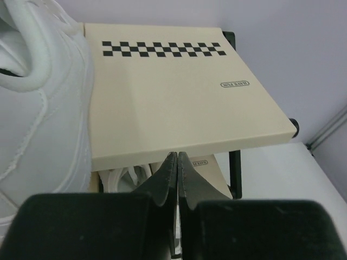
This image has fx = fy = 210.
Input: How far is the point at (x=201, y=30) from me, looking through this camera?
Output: approx. 36 cm
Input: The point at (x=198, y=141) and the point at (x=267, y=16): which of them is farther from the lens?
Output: the point at (x=267, y=16)
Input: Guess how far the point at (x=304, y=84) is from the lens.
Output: approx. 58 cm
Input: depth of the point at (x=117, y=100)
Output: approx. 23 cm
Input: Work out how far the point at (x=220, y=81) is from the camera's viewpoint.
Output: approx. 28 cm
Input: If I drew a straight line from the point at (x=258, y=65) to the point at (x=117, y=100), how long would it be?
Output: approx. 38 cm
